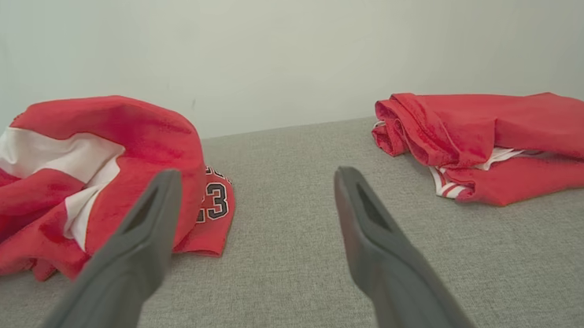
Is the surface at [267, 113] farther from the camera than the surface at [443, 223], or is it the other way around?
The surface at [267, 113].

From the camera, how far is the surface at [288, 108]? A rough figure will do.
About 25 inches.

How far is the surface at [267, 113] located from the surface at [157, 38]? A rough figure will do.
About 8 inches.

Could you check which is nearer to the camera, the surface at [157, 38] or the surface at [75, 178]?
The surface at [75, 178].

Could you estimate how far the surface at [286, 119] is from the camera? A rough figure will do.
About 25 inches.

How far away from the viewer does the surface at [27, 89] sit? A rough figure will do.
About 23 inches.

